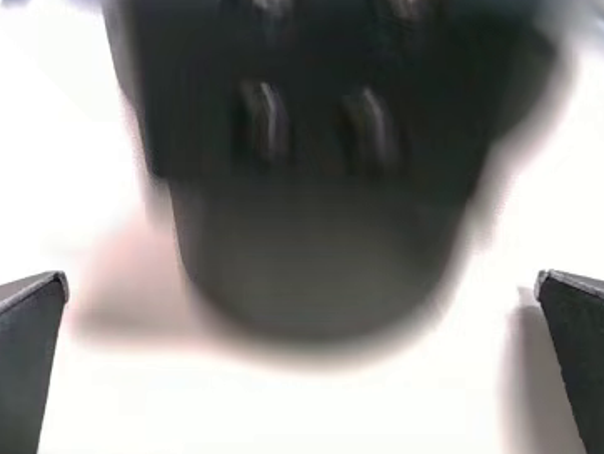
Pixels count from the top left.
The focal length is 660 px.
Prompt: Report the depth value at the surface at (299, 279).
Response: Approximately 92 mm.

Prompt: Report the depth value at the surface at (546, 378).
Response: Approximately 98 mm.

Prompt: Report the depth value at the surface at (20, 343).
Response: Approximately 80 mm.

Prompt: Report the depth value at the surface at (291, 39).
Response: Approximately 60 mm.

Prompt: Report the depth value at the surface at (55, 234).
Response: Approximately 109 mm.

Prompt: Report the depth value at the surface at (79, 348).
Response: Approximately 96 mm.

